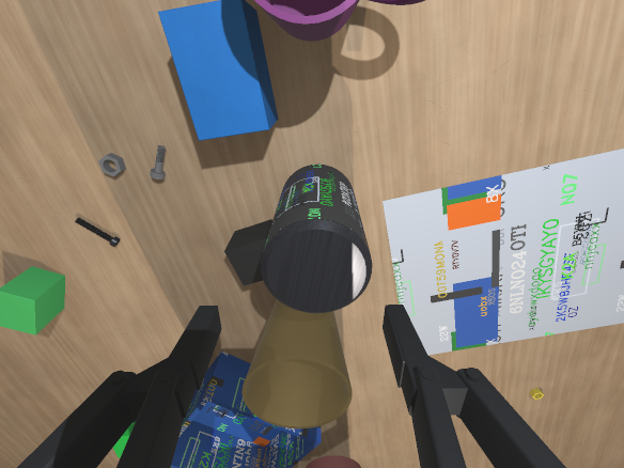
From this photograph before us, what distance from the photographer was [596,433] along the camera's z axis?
0.447m

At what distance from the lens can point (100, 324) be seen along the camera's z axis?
371mm

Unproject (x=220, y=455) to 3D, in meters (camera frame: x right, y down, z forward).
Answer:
(-0.122, 0.296, 0.430)

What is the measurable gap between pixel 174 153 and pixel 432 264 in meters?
0.264

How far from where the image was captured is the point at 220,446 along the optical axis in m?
0.439

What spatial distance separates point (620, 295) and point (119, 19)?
0.529m

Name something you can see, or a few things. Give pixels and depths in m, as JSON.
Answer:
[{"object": "cup", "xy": [298, 380], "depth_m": 0.306}, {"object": "cube", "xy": [248, 251], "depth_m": 0.278}, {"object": "can", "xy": [316, 244], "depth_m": 0.177}, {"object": "block", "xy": [221, 66], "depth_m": 0.201}, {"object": "nut", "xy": [107, 167], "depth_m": 0.282}, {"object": "bolt", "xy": [158, 165], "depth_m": 0.276}]

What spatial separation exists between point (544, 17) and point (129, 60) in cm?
30.6

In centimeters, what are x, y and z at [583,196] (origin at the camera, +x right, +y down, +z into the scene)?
(24.9, -3.5, 28.7)

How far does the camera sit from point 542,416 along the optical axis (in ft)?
1.417

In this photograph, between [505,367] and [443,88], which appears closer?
[443,88]

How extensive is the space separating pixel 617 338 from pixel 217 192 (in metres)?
0.476

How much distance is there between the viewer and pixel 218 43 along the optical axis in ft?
0.642

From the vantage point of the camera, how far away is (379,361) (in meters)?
0.390

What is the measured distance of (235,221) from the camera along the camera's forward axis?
308 millimetres

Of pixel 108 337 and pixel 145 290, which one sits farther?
pixel 108 337

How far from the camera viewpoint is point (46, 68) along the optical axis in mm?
253
